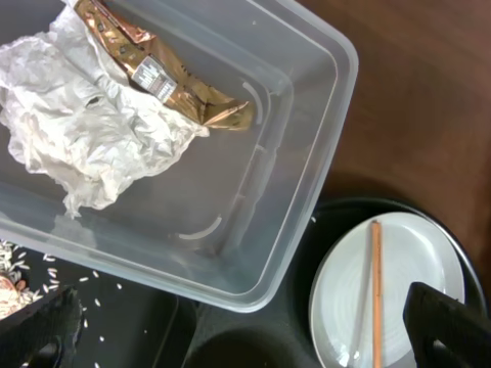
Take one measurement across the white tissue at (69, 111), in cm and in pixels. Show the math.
Real span ~ 9.7 cm
Edges: (17, 160), (119, 67)
Span in pixels = sqrt((119 - 17)**2 + (160 - 67)**2) = 138 px
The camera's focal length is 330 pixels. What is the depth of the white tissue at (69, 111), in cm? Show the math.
Depth = focal length * real span / span in pixels = 330 * 9.7 / 138 = 23.2 cm
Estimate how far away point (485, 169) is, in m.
0.405
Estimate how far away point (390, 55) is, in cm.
35.8
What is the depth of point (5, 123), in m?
0.220
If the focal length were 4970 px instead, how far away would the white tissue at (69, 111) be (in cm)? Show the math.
Depth = focal length * real span / span in pixels = 4970 * 9.7 / 138 = 349.3 cm
